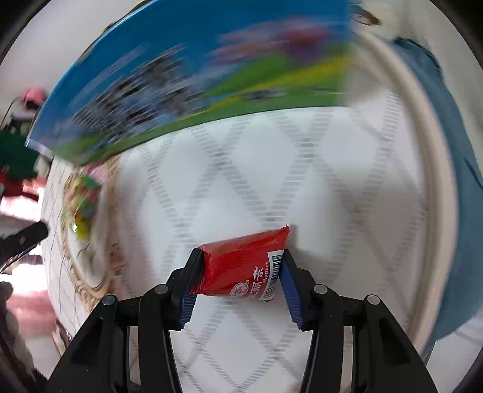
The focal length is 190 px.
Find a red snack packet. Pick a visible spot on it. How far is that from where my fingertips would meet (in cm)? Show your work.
Where the fingertips would meet: pixel (241, 257), depth ≈ 12.9 cm
Red snack packet: pixel (242, 266), depth ≈ 9.7 cm
Ahead = object depth − fingertip depth = 9.7 − 12.9 = -3.2 cm
Right of the fingertips ≈ 0.0 cm
Down from the fingertips ≈ -0.4 cm
Straight-line distance = √(ahead² + right² + down²) = √((-3.2)² + 0.0² + (-0.4)²) = 3.2 cm
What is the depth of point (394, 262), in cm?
10.1
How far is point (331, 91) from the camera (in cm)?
11.1
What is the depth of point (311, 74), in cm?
9.7
